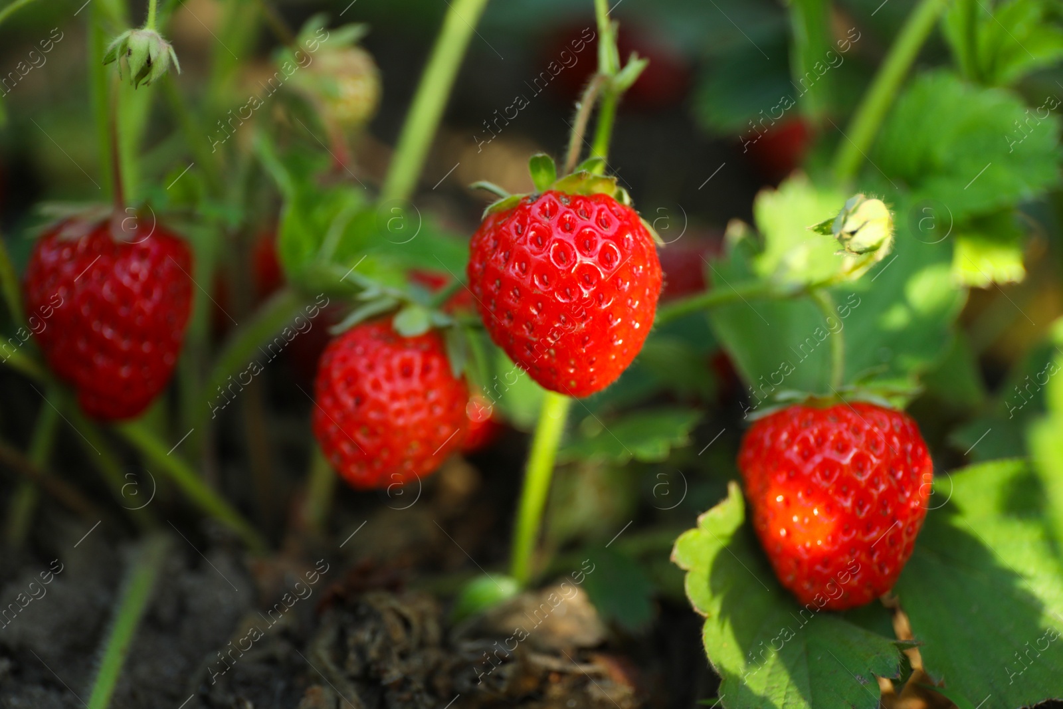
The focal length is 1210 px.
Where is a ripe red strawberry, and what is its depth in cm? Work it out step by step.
Position in the image: (836, 499)
Edge pixels: (829, 407), (848, 607)
Apparent span = √((848 − 829)² + (607 − 407)²) = 201 px
Physical span ≈ 3.2 cm
Distance from the camera = focal length × physical span ÷ apparent span = 1210 × 3.2 ÷ 201 = 19.3 cm
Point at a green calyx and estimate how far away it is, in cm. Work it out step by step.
Position in the image: (566, 183)
Edge pixels: (470, 185), (625, 189)
Apparent span = √((625 − 470)² + (189 − 185)²) = 155 px
Physical span ≈ 2.3 cm
Distance from the camera = focal length × physical span ÷ apparent span = 1210 × 2.3 ÷ 155 = 18.0 cm
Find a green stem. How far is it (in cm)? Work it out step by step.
Position in the image: (537, 485)
Edge pixels: (518, 581), (556, 393)
Apparent span = √((556 − 518)² + (581 − 393)²) = 192 px
Physical span ≈ 3.4 cm
Distance from the camera = focal length × physical span ÷ apparent span = 1210 × 3.4 ÷ 192 = 21.4 cm
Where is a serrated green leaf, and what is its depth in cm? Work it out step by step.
Position in the image: (860, 315)
Edge pixels: (717, 337), (962, 303)
Apparent span = √((962 − 717)² + (337 − 303)²) = 247 px
Physical span ≈ 4.7 cm
Distance from the camera = focal length × physical span ÷ apparent span = 1210 × 4.7 ÷ 247 = 23.0 cm
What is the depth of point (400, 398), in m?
0.199
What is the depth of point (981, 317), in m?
0.307
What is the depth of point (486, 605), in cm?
21.7
